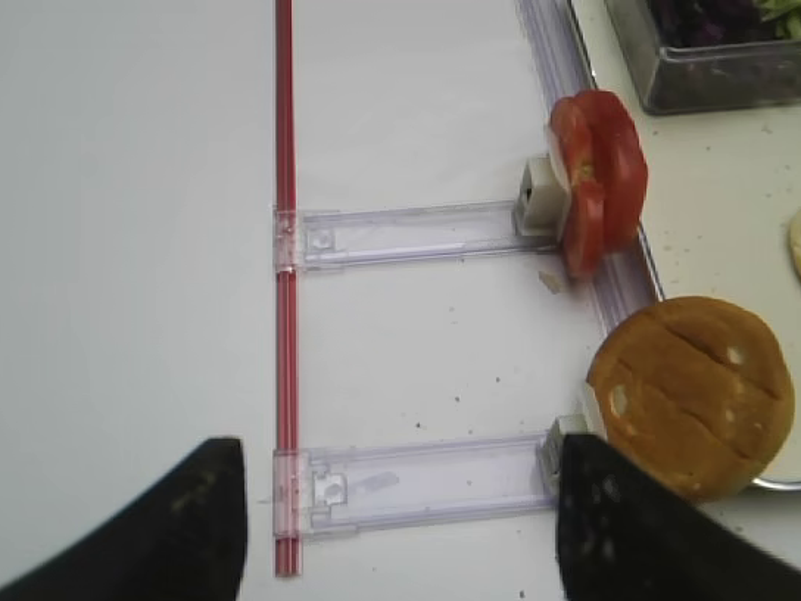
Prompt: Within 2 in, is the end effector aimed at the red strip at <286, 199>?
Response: No.

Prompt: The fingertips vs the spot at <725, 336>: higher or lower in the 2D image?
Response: In the 2D image, the fingertips appear lower than the spot at <725, 336>.

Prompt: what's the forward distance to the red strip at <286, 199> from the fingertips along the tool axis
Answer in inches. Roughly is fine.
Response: Estimated 12 in.

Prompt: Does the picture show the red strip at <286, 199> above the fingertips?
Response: Yes.

